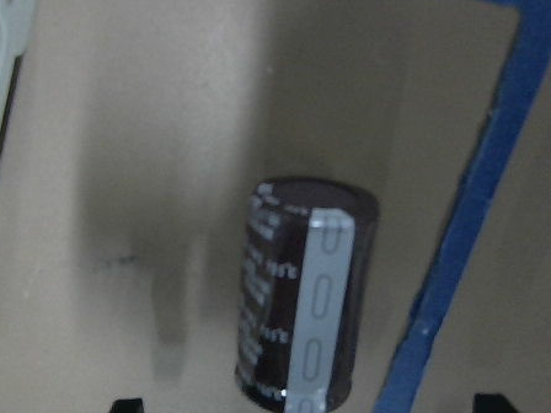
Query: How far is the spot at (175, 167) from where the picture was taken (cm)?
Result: 14.6 centimeters
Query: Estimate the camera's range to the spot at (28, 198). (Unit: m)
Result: 0.151 meters
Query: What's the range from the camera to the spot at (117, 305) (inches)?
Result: 6.4 inches
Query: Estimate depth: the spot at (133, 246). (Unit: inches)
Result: 6.1 inches
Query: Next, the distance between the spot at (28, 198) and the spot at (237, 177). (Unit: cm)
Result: 5.7 centimeters
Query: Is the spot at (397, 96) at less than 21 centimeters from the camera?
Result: yes
